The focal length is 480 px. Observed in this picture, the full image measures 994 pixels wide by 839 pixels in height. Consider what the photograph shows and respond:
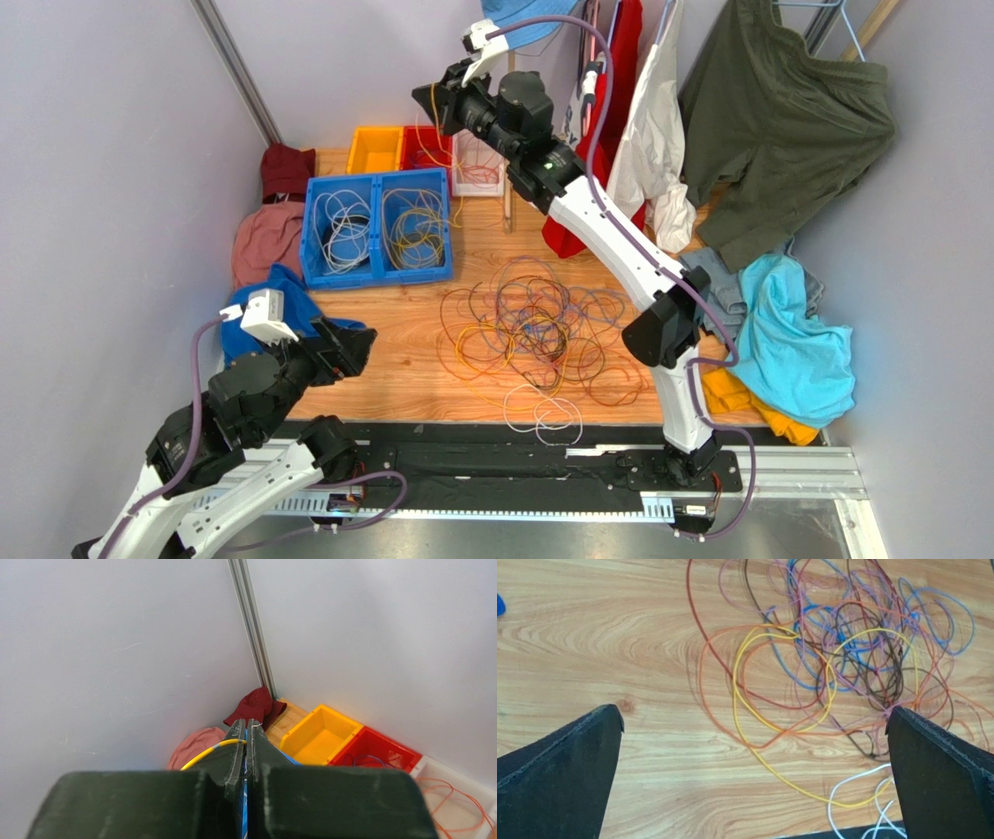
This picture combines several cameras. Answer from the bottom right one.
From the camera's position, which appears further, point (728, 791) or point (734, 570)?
point (734, 570)

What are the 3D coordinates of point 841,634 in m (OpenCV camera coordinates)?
(0.107, -0.072, 0.525)

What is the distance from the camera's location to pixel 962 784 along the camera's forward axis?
97mm

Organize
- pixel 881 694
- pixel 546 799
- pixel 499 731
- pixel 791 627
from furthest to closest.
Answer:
pixel 881 694 > pixel 791 627 > pixel 499 731 > pixel 546 799

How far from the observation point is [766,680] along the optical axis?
0.464 meters

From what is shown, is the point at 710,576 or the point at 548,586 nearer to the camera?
the point at 548,586

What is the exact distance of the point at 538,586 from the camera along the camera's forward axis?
374 millimetres

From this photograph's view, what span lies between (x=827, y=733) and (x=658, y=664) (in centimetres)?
18.8

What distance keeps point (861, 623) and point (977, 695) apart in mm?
212

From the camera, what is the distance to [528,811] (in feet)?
0.299

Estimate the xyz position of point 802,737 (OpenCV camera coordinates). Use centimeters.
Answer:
(5.6, 3.7, 47.2)

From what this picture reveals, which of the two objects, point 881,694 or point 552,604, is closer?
point 552,604

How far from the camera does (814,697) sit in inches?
19.27

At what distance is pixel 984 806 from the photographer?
0.088 meters

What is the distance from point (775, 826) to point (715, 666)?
155mm

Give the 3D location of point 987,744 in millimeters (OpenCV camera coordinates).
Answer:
(314, 59, 616)

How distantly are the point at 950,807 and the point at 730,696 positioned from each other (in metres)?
0.344

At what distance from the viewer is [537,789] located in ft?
0.311

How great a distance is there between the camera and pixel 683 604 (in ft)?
1.429

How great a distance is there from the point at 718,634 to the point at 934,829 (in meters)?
0.354

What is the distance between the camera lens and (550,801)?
0.100 metres

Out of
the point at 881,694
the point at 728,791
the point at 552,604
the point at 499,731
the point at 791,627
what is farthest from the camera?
the point at 881,694

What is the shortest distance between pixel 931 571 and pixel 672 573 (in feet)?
1.272
